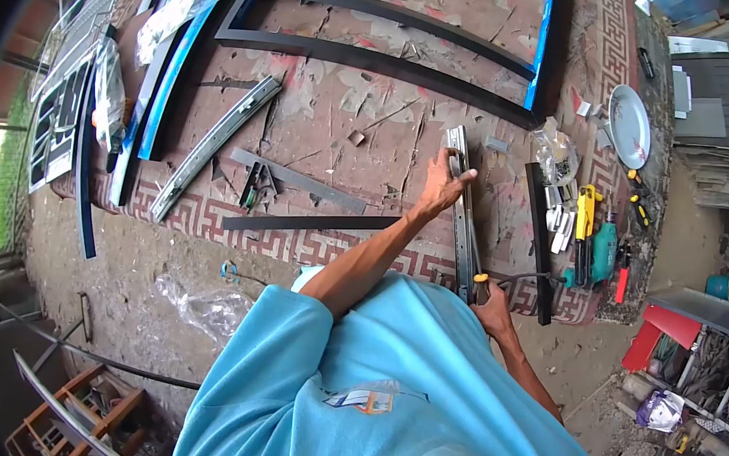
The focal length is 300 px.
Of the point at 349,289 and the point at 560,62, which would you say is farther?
the point at 560,62

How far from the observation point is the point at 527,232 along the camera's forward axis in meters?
0.580

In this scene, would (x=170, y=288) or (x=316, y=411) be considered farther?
(x=170, y=288)

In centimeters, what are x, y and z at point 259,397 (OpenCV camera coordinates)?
(-8.2, 12.0, 18.1)

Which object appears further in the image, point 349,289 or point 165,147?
point 165,147

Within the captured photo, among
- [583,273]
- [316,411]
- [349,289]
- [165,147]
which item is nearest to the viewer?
[316,411]

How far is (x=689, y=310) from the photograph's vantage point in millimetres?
1124

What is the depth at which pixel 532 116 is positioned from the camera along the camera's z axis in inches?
19.81

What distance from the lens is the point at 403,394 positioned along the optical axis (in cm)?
20.5

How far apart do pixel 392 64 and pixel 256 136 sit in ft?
1.012

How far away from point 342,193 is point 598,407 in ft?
7.965

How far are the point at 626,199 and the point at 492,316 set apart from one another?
1.799ft

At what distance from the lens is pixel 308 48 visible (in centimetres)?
54.6

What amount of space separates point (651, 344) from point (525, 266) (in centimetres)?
197.1

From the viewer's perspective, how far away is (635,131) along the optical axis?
21.56 inches

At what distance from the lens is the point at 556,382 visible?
1.405 metres

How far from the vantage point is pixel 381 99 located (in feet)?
1.827

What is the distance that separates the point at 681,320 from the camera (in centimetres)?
114.7

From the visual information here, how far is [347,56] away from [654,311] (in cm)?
239.8

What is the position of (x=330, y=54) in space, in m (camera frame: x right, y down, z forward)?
(-0.085, -0.363, 0.546)

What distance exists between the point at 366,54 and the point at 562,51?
50.1 cm

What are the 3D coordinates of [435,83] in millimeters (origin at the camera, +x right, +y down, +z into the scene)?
(133, -297, 541)

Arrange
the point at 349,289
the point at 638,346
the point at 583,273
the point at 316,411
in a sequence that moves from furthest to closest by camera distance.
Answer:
the point at 638,346
the point at 583,273
the point at 349,289
the point at 316,411
